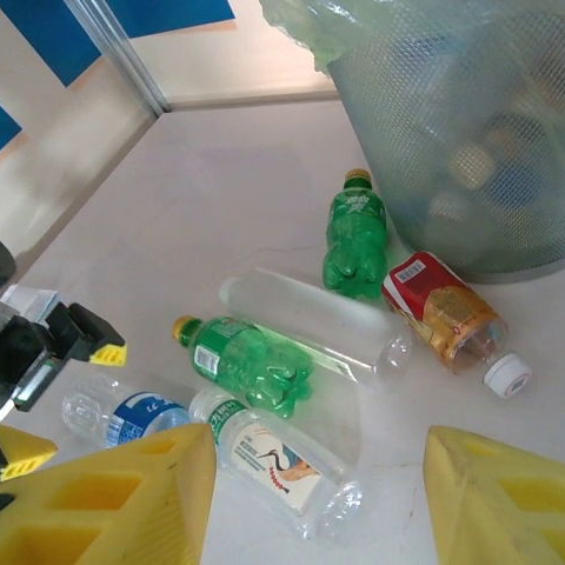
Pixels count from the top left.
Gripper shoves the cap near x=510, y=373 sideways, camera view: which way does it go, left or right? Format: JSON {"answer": "right"}
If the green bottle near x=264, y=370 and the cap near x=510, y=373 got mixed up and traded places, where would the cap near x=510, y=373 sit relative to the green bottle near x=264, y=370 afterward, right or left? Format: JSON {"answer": "left"}
